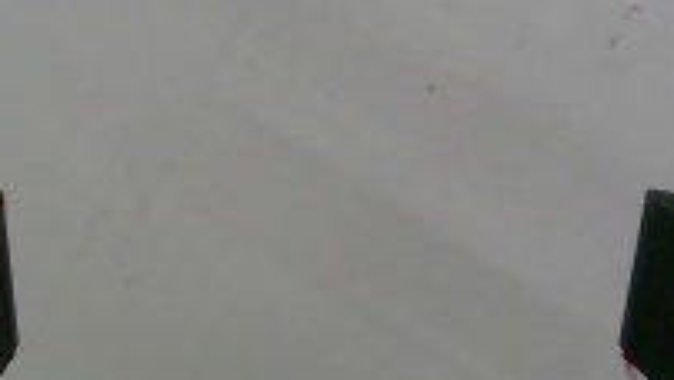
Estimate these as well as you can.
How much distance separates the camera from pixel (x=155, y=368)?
23.1 centimetres
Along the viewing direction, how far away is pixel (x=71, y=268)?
23.6 centimetres
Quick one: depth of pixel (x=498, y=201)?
23.5 centimetres
